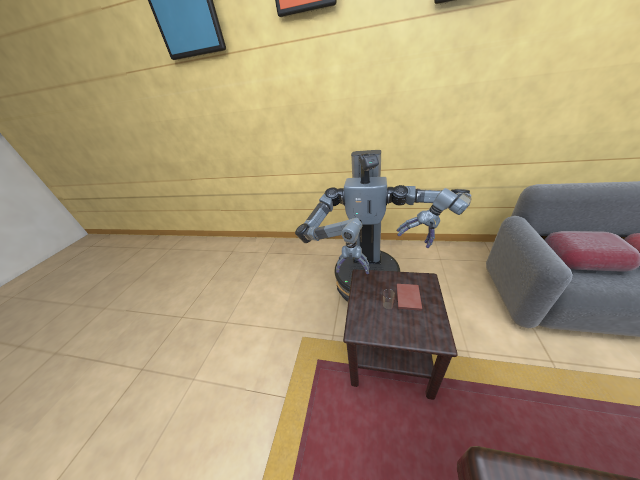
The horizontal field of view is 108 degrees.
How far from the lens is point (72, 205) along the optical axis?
3.64 meters

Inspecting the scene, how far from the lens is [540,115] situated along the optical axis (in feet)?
6.04

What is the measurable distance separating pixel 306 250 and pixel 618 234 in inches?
106.45

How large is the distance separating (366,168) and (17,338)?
371.5 centimetres

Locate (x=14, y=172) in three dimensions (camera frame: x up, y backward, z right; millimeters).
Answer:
(920, -3183, -4164)

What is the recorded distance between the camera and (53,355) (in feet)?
6.95

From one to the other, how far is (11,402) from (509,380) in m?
3.66

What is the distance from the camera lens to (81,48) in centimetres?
222.9

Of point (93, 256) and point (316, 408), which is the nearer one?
point (316, 408)

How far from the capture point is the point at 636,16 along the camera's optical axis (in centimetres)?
145.8

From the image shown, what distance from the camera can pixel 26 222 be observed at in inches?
129.98

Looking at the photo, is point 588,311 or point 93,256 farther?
point 93,256

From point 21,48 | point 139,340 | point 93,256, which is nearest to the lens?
point 139,340

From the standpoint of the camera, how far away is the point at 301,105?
7.028 ft

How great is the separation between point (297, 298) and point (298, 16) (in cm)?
233.4

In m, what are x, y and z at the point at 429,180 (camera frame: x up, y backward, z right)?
(0.590, -2.316, 1.086)

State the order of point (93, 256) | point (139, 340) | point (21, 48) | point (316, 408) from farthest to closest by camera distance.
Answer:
point (93, 256) > point (21, 48) > point (139, 340) > point (316, 408)

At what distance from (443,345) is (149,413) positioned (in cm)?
199.0

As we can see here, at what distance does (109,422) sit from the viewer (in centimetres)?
162.0

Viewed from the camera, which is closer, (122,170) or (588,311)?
(588,311)

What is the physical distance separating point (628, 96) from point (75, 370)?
4792mm

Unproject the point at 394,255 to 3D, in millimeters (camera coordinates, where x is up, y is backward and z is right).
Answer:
(-174, -2614, 834)

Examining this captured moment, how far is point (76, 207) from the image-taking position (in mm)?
3651
